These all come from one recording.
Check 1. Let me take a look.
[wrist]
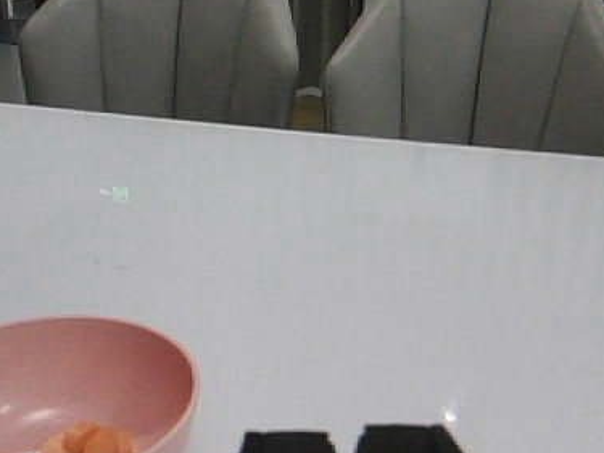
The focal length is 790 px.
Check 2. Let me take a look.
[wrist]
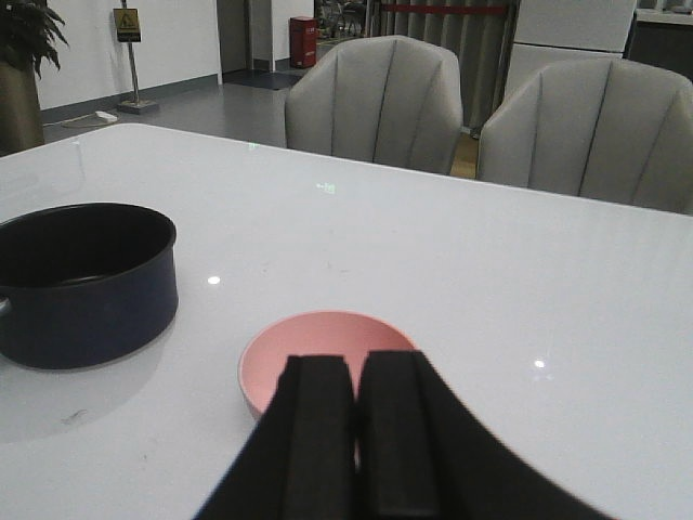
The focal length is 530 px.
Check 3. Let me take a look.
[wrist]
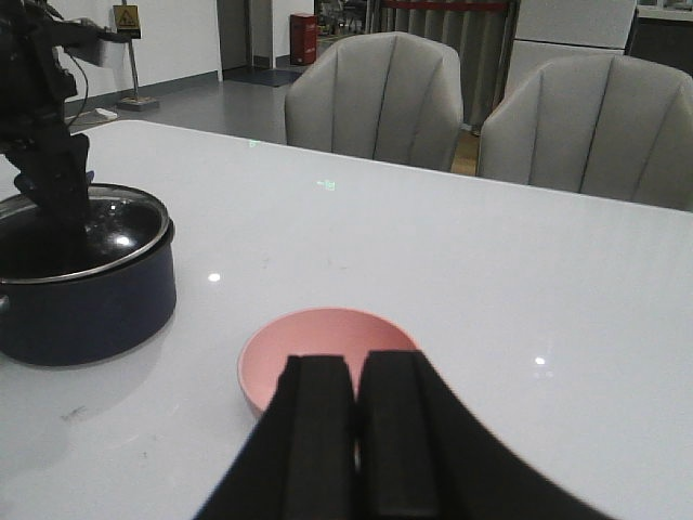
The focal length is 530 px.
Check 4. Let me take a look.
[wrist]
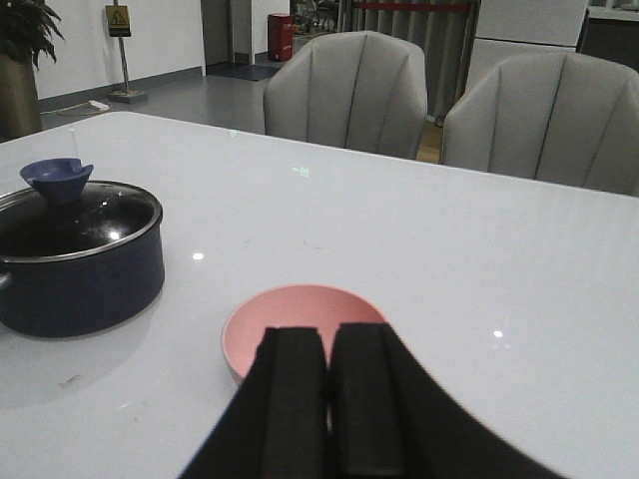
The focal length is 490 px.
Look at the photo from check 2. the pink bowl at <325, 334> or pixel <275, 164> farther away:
Pixel <275, 164>
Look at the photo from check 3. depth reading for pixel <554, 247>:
68.7 centimeters
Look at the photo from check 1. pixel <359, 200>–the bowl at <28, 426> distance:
40.7 centimeters
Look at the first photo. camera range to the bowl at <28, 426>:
38.7 centimeters
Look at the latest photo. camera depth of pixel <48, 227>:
44.0 centimeters
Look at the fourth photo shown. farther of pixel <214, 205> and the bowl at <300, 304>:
Pixel <214, 205>
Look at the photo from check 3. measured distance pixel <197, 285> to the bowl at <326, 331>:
19.5 centimeters
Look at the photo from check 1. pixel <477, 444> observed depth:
40.7 centimeters
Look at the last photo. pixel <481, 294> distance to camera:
54.3 centimeters
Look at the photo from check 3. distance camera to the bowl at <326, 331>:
44.2 centimeters
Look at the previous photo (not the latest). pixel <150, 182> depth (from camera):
83.3 centimeters
